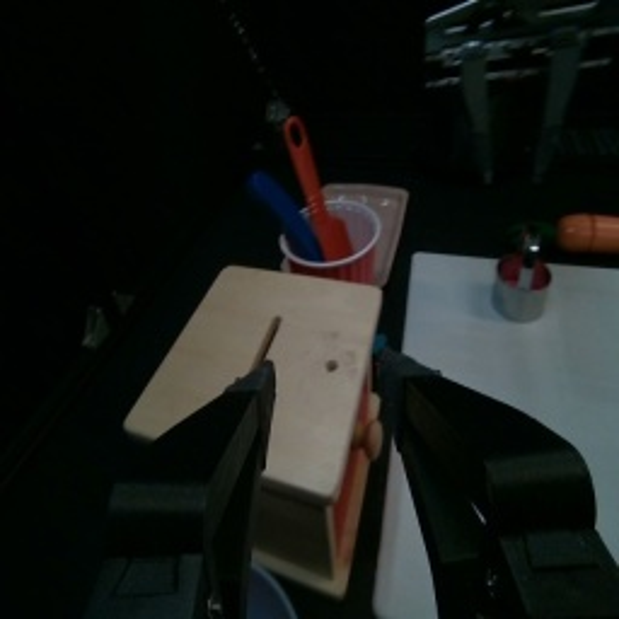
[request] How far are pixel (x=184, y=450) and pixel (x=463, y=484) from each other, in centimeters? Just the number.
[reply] 6
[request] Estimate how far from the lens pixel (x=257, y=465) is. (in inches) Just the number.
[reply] 5
